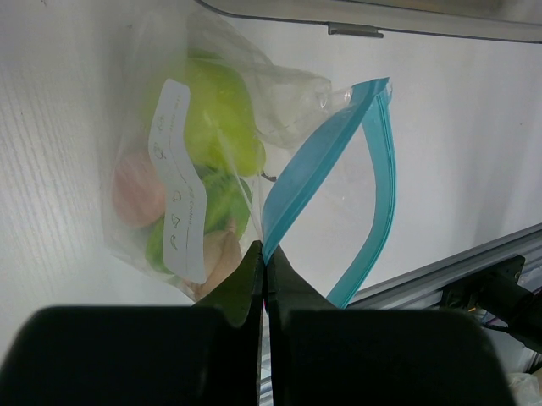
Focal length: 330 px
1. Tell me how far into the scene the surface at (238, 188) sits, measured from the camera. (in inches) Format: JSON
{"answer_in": 9.9}
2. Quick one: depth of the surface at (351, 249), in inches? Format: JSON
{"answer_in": 15.3}
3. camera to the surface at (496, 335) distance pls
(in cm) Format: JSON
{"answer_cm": 67.1}
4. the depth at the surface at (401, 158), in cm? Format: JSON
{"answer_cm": 37.1}
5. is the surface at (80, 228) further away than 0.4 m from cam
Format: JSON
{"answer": false}
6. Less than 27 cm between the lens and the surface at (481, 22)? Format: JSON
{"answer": false}
